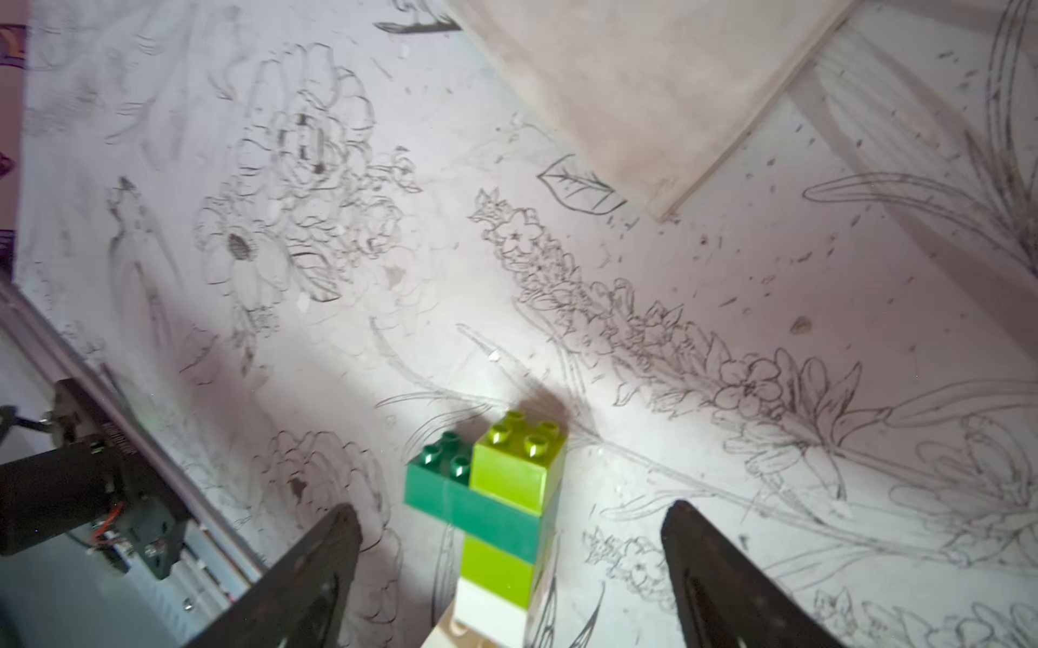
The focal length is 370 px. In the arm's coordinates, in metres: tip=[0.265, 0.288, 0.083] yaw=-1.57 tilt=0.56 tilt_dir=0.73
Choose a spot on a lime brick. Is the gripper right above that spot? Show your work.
Lime brick: pixel (520, 453)
Spot straight below the gripper: (576, 428)
Offset right in the picture: about -0.016 m
Offset up in the picture: about -0.002 m
Picture right, in the arm's axes = (cos(yaw), sin(yaw)) = (cos(-1.57), sin(-1.57)) = (0.001, -1.000)
Picture up, in the arm's axes = (-sin(yaw), cos(yaw)) = (1.000, 0.001)
Move = offset right * picture right + offset up * picture up = -0.016 * (0.001, -1.000) + (-0.002) * (1.000, 0.001) = (-0.002, 0.016) m
Goal = tip + move = (0.265, 0.288) + (-0.002, 0.016) = (0.263, 0.304) m
Distance to move = sqrt((-0.002)^2 + 0.016^2) = 0.016 m
Lined up (within 0.02 m)? 0.016 < 0.02, so yes
